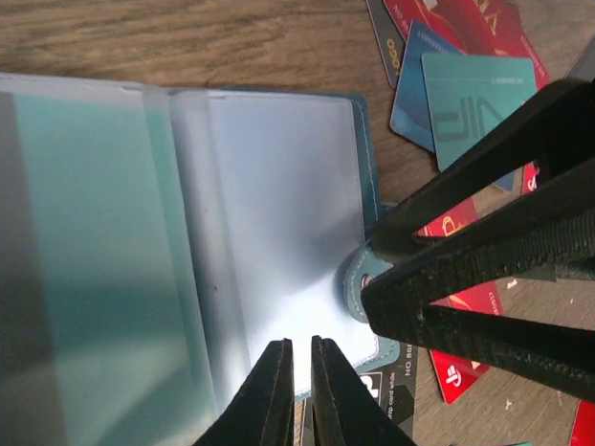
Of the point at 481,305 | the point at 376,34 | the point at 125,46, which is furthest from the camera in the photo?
the point at 481,305

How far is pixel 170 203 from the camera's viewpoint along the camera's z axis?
0.327ft

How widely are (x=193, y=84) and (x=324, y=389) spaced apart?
0.316 ft

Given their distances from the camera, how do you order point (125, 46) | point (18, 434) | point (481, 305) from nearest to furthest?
point (18, 434) → point (125, 46) → point (481, 305)

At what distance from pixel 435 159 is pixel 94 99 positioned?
5.41 inches

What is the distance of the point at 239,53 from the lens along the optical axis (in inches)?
4.96

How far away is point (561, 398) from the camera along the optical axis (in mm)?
210

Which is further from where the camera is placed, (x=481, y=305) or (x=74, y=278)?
(x=481, y=305)

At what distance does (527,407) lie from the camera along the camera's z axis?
0.637ft

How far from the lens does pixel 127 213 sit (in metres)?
0.092

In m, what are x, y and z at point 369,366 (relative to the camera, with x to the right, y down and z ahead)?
(0.027, 0.053, 0.138)

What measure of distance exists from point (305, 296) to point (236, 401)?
61 millimetres

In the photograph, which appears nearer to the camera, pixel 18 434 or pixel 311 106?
pixel 18 434

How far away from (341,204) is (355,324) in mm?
43

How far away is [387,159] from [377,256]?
0.044m

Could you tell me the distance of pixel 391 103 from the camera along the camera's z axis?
0.158m

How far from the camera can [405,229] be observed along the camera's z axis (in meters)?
0.130

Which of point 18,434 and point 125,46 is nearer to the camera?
point 18,434

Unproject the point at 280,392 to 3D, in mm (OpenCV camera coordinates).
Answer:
(-3, 33, 72)

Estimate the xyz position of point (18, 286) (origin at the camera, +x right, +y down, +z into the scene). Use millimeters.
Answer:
(-58, 13, 77)

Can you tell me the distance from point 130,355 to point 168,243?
28 millimetres

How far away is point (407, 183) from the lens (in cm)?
16.0

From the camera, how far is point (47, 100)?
0.274 ft
